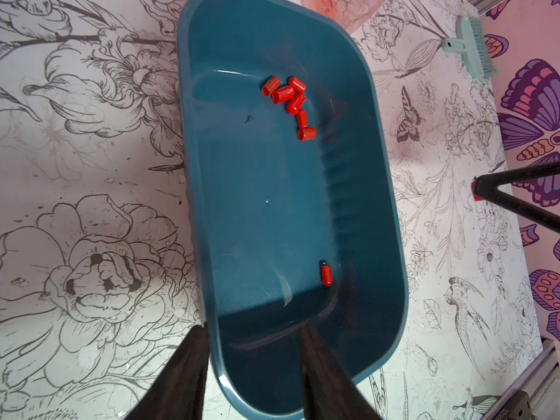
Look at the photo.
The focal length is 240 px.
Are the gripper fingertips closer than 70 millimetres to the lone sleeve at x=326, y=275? no
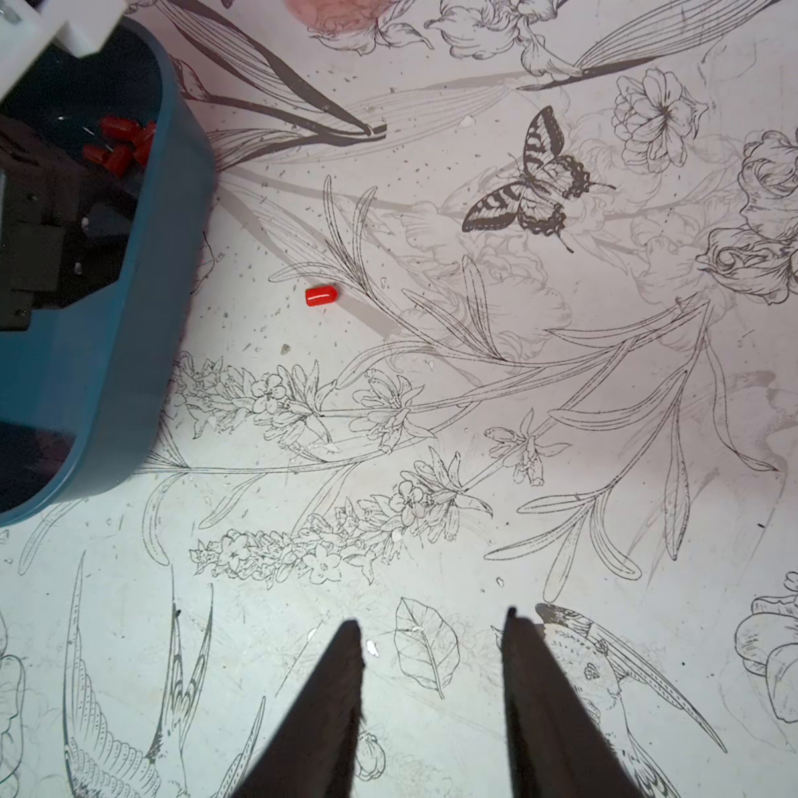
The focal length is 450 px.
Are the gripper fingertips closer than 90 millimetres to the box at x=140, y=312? no
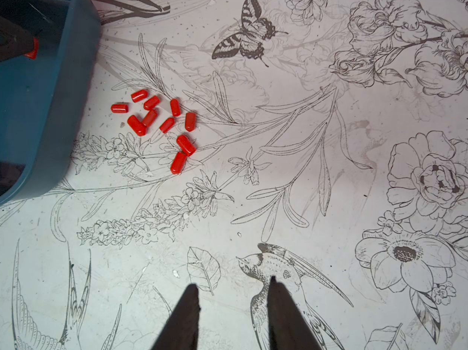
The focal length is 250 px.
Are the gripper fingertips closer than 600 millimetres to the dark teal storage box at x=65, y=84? yes
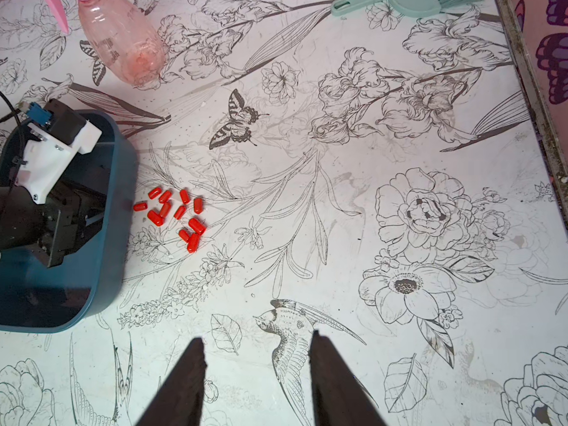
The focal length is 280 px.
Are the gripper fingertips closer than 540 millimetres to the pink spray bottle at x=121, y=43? yes
